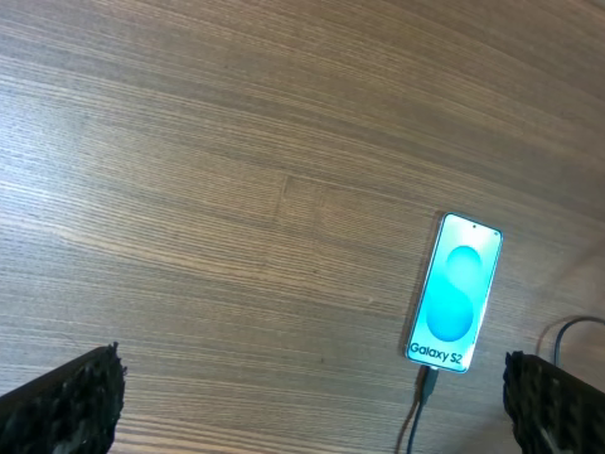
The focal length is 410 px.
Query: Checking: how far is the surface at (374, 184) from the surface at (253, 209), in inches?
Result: Around 4.5 inches
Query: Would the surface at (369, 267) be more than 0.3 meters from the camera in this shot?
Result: Yes
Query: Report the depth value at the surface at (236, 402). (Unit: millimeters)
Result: Around 349 millimeters
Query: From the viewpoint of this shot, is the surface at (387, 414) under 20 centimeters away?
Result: No
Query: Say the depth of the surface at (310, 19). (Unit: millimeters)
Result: Around 371 millimeters
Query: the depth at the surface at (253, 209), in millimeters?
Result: Around 356 millimeters
